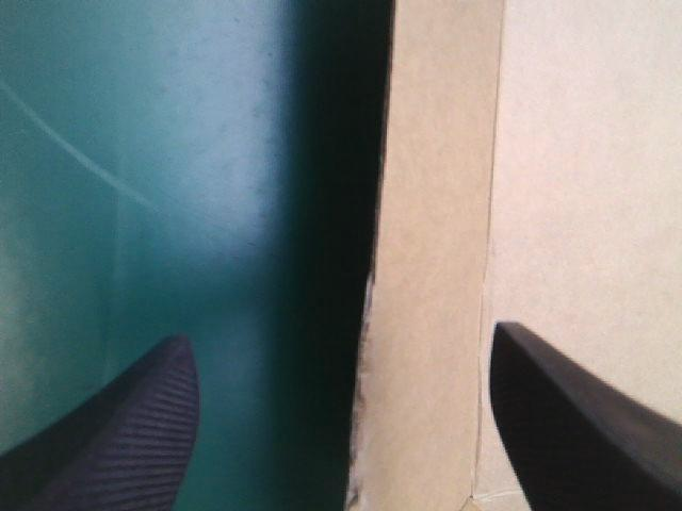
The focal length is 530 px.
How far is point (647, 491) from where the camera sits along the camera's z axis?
6.3cm

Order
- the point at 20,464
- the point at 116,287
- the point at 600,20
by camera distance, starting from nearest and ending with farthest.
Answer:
the point at 20,464
the point at 116,287
the point at 600,20

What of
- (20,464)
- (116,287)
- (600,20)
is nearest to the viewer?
(20,464)

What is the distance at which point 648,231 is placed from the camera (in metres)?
0.27

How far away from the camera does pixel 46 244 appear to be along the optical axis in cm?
17.2

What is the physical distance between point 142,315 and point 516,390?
0.429 ft

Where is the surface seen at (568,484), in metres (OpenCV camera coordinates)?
(0.037, 0.041, 0.085)

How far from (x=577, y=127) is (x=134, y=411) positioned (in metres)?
0.23

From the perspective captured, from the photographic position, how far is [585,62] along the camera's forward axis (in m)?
0.24

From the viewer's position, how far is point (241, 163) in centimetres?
19.4

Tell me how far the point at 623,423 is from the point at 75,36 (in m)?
0.18

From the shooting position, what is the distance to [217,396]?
7.66 inches

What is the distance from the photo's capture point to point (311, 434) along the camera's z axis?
0.21 m

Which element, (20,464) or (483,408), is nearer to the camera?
(20,464)

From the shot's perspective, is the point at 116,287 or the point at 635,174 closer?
the point at 116,287

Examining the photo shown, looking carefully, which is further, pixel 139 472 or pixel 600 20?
pixel 600 20

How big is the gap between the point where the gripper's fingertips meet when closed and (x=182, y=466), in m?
0.04

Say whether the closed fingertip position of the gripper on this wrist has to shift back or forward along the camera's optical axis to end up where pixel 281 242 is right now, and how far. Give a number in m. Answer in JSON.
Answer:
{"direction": "forward", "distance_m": 0.080}

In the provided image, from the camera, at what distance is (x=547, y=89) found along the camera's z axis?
240mm

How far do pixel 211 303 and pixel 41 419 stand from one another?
0.06m

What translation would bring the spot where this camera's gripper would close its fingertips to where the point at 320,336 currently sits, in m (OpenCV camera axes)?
(-0.008, 0.011, 0.087)

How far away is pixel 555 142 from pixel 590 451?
7.60 inches

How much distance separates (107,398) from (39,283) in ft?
0.34

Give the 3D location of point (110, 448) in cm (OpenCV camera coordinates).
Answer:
(-3.3, 3.2, 7.8)

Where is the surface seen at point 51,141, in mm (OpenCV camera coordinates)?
(-92, -28, 171)

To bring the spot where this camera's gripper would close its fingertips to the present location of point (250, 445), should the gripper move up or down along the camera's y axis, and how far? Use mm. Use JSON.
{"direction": "down", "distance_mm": 50}

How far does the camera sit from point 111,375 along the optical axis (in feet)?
0.60
